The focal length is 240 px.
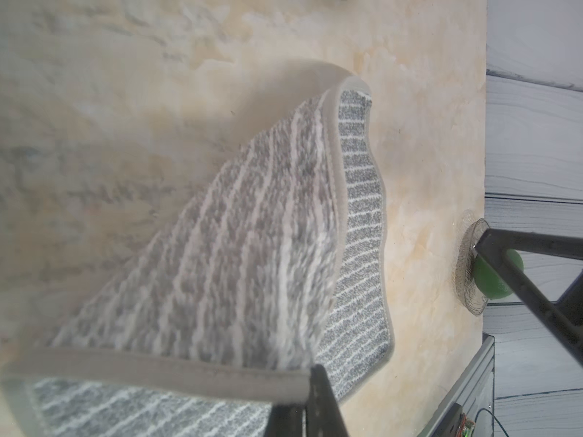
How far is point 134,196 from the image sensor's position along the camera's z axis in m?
0.120

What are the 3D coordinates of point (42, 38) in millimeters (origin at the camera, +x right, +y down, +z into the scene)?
(-100, -68, 100)

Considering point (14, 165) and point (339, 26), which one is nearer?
point (14, 165)

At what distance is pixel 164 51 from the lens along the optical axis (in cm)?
12.7

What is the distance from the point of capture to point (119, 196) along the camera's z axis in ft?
0.383

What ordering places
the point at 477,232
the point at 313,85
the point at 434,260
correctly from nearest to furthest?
the point at 313,85 → the point at 434,260 → the point at 477,232

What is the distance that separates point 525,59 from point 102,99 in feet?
1.990

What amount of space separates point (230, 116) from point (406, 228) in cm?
23.2

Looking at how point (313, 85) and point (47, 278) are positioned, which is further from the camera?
point (313, 85)

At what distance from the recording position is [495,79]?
1.477 ft

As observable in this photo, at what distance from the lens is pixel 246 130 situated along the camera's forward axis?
155mm

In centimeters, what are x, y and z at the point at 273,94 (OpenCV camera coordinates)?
(-1.2, -7.8, 16.7)

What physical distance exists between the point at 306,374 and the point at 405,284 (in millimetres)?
249

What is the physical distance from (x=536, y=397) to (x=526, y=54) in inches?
27.20

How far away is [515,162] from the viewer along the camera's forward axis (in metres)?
0.456

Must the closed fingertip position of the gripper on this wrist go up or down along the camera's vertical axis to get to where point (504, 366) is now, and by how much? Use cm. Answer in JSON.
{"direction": "down", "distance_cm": 27.0}

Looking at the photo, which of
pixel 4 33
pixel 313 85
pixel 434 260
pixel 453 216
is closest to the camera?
pixel 4 33

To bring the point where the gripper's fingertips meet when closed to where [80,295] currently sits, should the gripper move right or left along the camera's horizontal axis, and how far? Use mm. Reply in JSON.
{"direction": "left", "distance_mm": 95}

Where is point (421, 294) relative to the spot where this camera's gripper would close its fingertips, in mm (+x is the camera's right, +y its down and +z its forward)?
(171, 41, 227)

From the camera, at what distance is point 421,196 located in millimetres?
309

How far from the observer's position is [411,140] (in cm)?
28.7

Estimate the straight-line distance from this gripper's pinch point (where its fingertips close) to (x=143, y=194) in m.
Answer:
0.102

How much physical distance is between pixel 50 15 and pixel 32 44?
0.047 feet

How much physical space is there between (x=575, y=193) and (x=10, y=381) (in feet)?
2.244

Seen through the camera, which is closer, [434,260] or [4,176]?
[4,176]

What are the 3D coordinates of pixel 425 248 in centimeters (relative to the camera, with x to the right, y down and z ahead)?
(17.6, 3.8, 32.2)

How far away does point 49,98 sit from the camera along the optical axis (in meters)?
0.102
